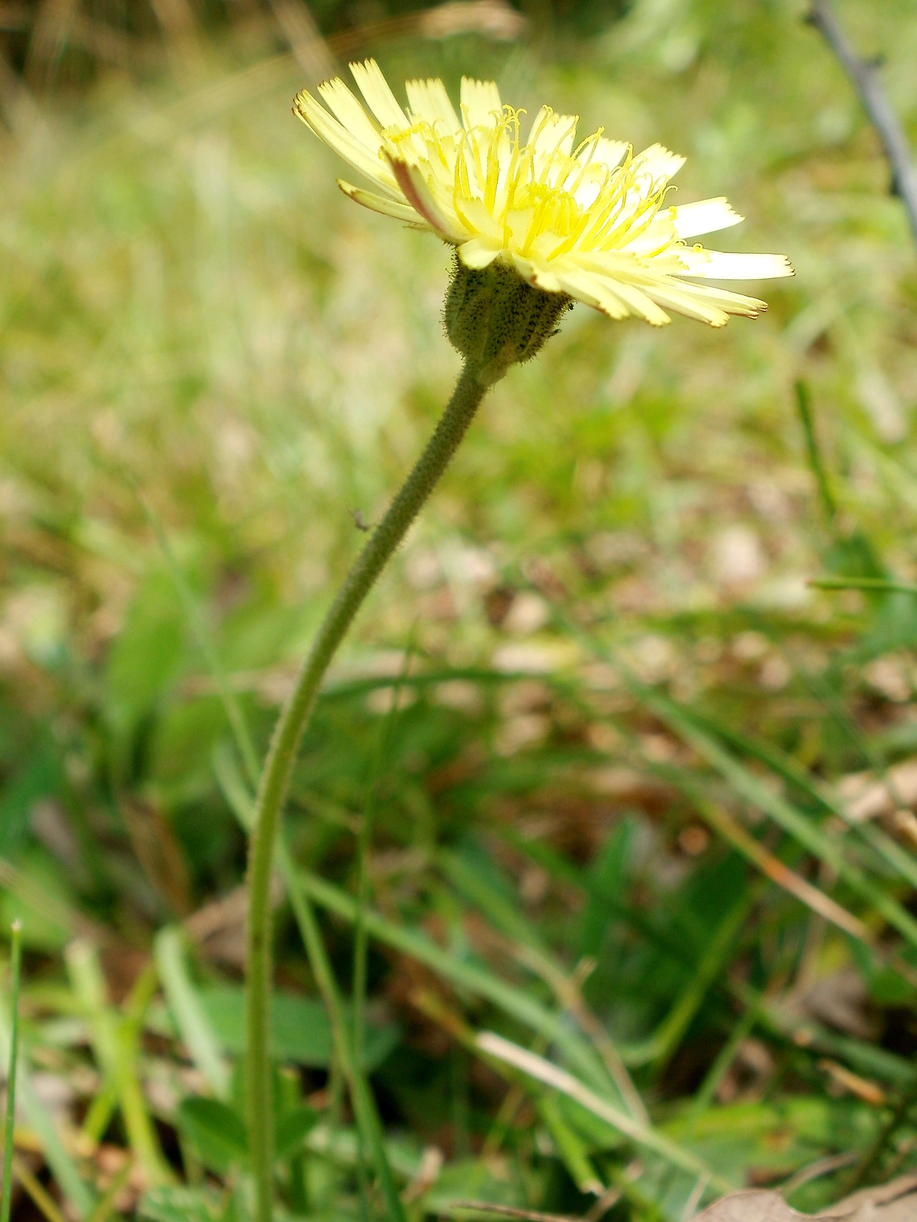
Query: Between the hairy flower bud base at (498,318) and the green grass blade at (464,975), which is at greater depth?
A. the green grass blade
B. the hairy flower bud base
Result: A. the green grass blade
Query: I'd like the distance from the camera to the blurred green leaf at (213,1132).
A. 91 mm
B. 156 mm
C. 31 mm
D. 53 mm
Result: A. 91 mm
